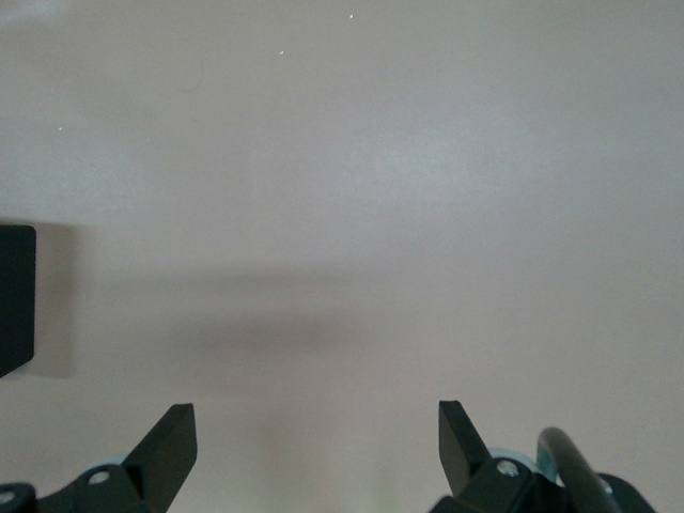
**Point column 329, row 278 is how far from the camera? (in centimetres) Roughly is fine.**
It's about 64 centimetres away.

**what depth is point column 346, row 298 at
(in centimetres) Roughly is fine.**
Its depth is about 65 centimetres.

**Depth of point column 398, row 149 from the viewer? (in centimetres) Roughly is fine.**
Estimated at 62 centimetres.

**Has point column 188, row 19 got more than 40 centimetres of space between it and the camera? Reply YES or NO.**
YES

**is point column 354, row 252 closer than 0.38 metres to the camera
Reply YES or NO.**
NO

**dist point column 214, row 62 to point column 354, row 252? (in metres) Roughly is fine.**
The distance is about 0.35 metres.

